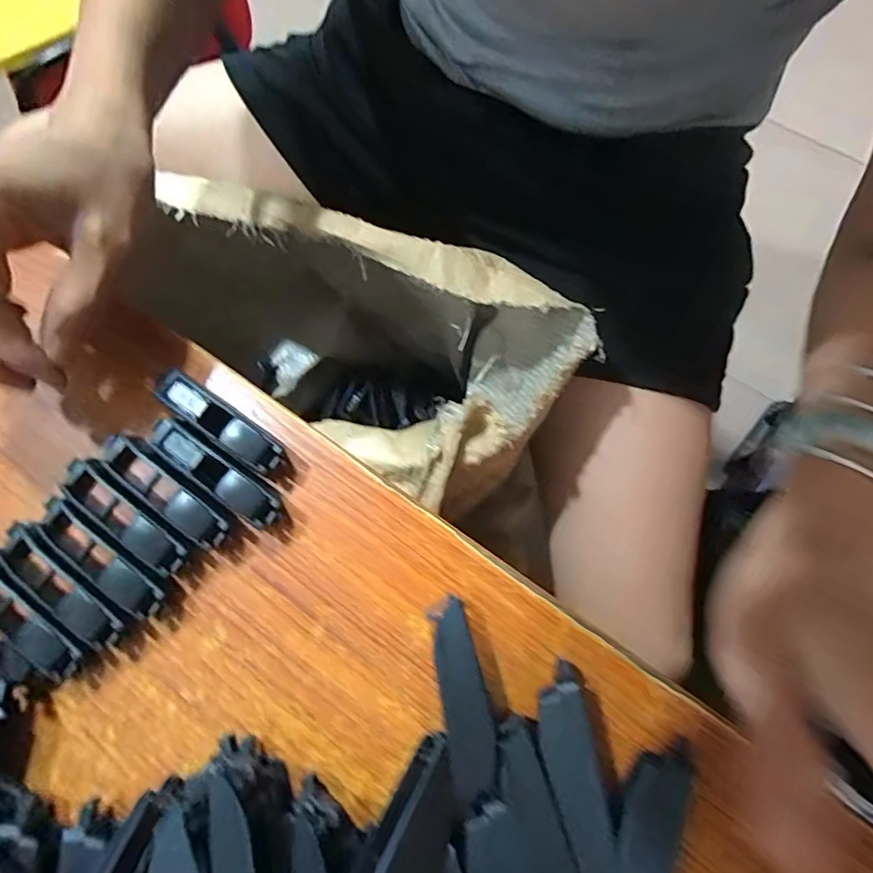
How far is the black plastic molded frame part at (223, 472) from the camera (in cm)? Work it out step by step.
Edges: (156, 428), (279, 520)
Physical size ≈ 6.7 cm
Apparent size = √((279 - 156)² + (520 - 428)²) = 154 px
Focal length ≈ 520 px
Distance = focal length × physical size / apparent size = 520 × 6.7 / 154 = 22.6 cm
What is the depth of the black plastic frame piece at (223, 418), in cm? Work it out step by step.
Edges: (161, 379), (283, 469)
Physical size ≈ 6.7 cm
Apparent size = √((283 - 161)² + (469 - 379)²) = 152 px
Distance = focal length × physical size / apparent size = 520 × 6.7 / 152 = 22.9 cm
